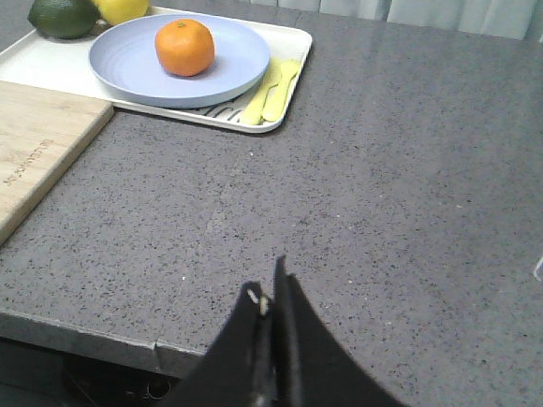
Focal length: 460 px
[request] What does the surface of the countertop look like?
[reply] It is grey with fine dark and light speckles all over.
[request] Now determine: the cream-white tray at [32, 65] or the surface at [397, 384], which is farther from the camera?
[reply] The cream-white tray at [32, 65], I'd say.
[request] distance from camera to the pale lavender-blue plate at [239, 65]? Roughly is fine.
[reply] Its depth is about 606 mm.
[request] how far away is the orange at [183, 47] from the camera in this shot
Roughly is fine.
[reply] That's 540 mm.
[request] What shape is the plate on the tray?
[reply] The plate is round.
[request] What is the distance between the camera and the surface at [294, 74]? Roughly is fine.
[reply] It's about 599 mm away.
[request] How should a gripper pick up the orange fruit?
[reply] Close the jaws gently around its sides so it doesn't get squashed or roll away.
